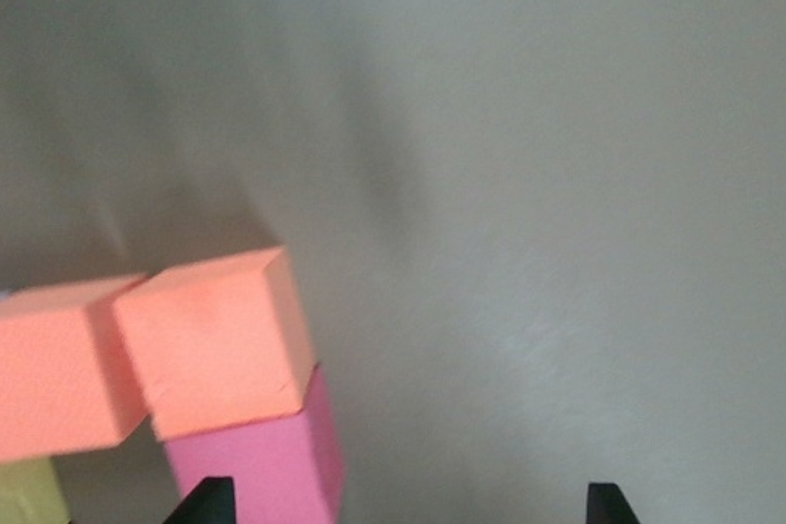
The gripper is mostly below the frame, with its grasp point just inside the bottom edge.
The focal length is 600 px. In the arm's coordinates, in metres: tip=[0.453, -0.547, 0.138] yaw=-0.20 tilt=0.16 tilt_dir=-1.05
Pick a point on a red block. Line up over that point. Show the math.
Red block: pixel (42, 373)
Going straight down, the gripper lands at: (400, 351)
Offset right in the image: about -0.140 m
Offset up in the image: about 0.017 m, ignoring height (the point only appears below the landing spot because of the viewpoint)
Image right, in the arm's axes = (cos(yaw), sin(yaw)) = (cos(-0.20), sin(-0.20)) = (0.980, -0.199)
Image up, in the arm's axes = (-sin(yaw), cos(yaw)) = (0.199, 0.980)
Move = offset right * image right + offset up * image up = -0.140 * (0.980, -0.199) + 0.017 * (0.199, 0.980) = (-0.134, 0.045) m
Target = tip + move = (0.453, -0.547) + (-0.134, 0.045) = (0.319, -0.502) m
Length of the move = sqrt((-0.134)^2 + 0.045^2) = 0.141 m
Lined up before the move (within 0.02 m)? 0.141 >= 0.02, so no
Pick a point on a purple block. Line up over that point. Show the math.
Purple block: pixel (282, 461)
Going straight down, the gripper lands at: (400, 351)
Offset right in the image: about -0.052 m
Offset up in the image: about -0.028 m
Image right, in the arm's axes = (cos(yaw), sin(yaw)) = (cos(-0.20), sin(-0.20)) = (0.980, -0.199)
Image up, in the arm's axes = (-sin(yaw), cos(yaw)) = (0.199, 0.980)
Move = offset right * image right + offset up * image up = -0.052 * (0.980, -0.199) + (-0.028) * (0.199, 0.980) = (-0.057, -0.017) m
Target = tip + move = (0.453, -0.547) + (-0.057, -0.017) = (0.396, -0.564) m
Length of the move = sqrt((-0.057)^2 + (-0.017)^2) = 0.059 m
Lined up before the move (within 0.02 m)? 0.059 >= 0.02, so no
